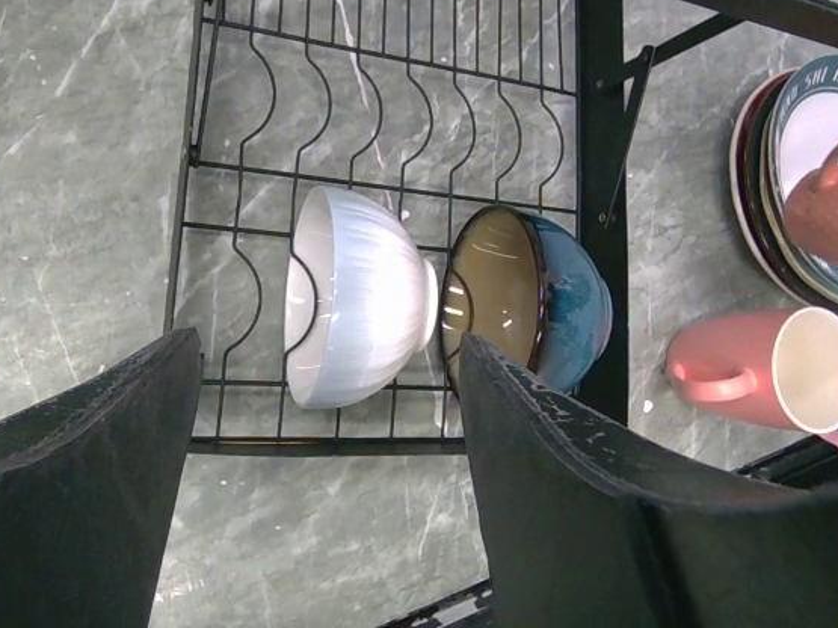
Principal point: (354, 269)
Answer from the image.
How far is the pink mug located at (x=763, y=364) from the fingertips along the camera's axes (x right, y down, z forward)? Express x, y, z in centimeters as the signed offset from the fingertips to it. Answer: 26.9, 4.4, 26.7
